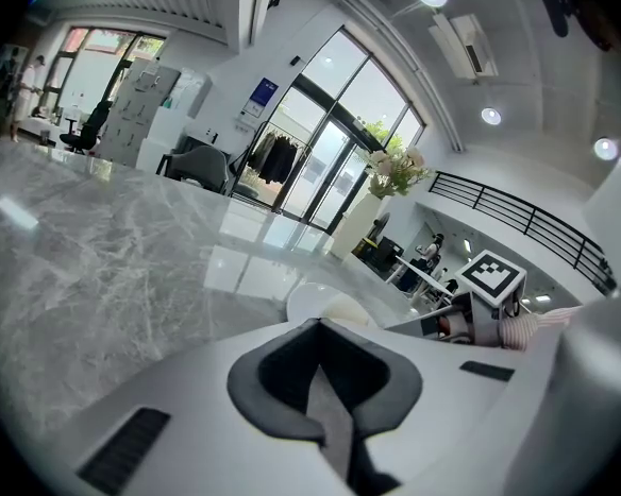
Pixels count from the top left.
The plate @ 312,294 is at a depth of 0.8 feet.
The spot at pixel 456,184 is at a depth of 11.4 feet.
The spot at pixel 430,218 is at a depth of 16.0 feet.
